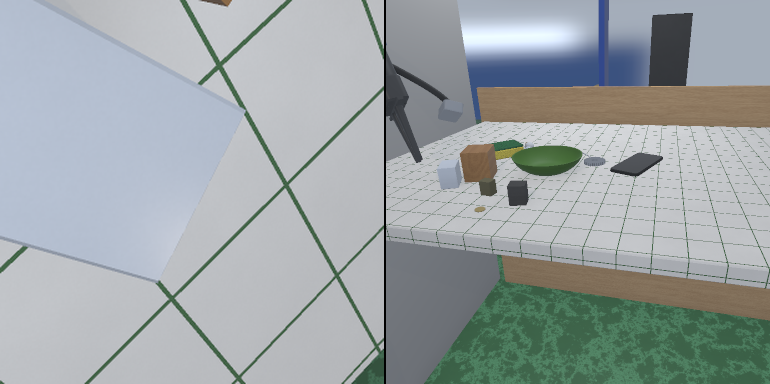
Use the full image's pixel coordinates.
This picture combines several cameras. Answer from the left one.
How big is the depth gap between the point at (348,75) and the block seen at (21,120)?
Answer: 105 millimeters behind.
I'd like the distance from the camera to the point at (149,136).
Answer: The point at (149,136) sits about 108 millimeters away.
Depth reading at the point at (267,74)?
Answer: Around 181 millimeters.
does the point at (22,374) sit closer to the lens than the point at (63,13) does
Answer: No.
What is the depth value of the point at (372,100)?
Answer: Its depth is about 209 millimeters.
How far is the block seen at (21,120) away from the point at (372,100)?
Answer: 141 millimeters
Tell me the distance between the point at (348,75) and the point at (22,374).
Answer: Roughly 125 millimeters.
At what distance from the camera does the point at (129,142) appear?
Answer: Approximately 106 millimeters.
